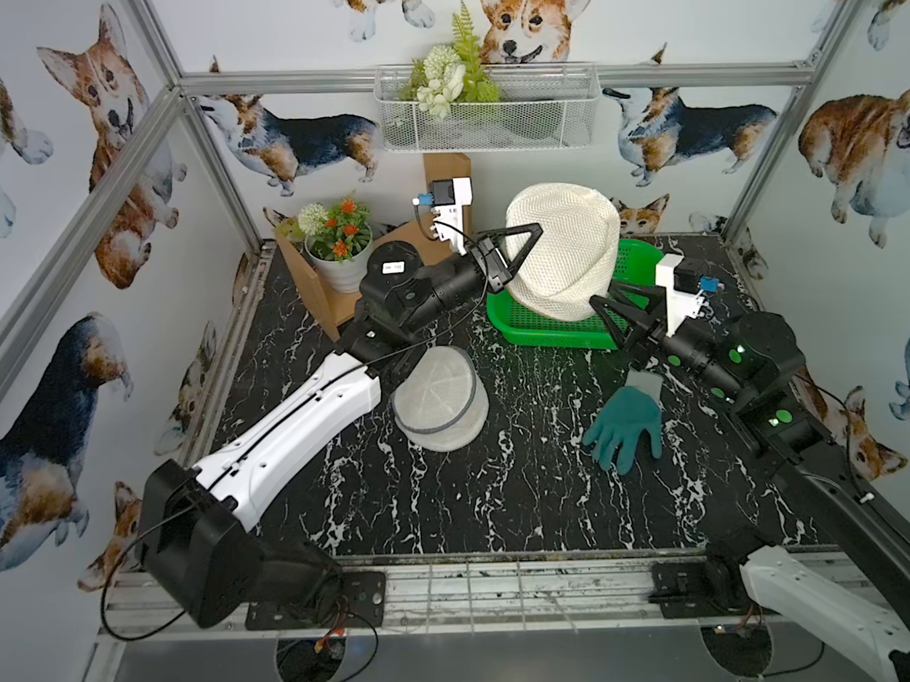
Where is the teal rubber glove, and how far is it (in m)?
(634, 410), 0.950 m
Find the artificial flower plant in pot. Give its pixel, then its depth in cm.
(339, 230), 94.4 cm
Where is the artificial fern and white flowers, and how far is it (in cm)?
(446, 74), 80.7 cm
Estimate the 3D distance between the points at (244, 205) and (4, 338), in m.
0.66
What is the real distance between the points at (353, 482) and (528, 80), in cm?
78.9
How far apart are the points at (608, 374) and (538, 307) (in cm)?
36.6
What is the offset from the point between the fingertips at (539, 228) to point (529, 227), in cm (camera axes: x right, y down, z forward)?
-1.4, 0.0, -0.9
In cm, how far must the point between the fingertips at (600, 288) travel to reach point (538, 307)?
9.7
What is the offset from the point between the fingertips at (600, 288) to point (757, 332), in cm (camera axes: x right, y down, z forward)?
12.6, 4.3, -14.4
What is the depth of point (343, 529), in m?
0.82
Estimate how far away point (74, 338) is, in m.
0.70
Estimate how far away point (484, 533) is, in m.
0.82
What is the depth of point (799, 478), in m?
0.50
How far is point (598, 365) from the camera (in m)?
1.01
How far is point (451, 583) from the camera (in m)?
0.77
